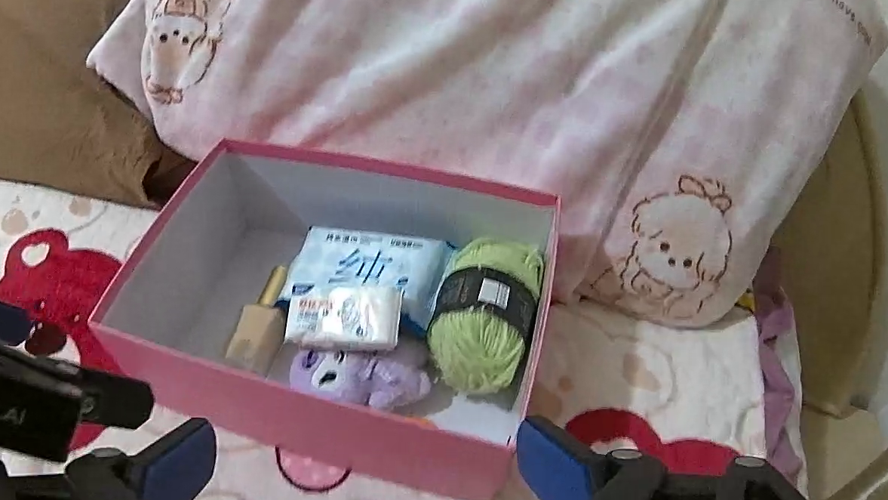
The brown pillow at (x=17, y=64), when compared with the pink box at (x=295, y=411) in the photo, sits on the left.
In this photo, the way the brown pillow at (x=17, y=64) must go, left or right, to reach the gold-capped bottle is right.
Since the green yarn ball won't move, the pink box at (x=295, y=411) must go to the right in the image to meet it.
The brown pillow at (x=17, y=64), compared to the blue tissue pack at (x=372, y=260), appears on the left side in the image.
Pushing the brown pillow at (x=17, y=64) to the green yarn ball moves it, in depth from the camera, closer
The answer for where the pink cartoon-print pillow at (x=486, y=26) is vertically in the image relative to the blue tissue pack at (x=372, y=260) is up.
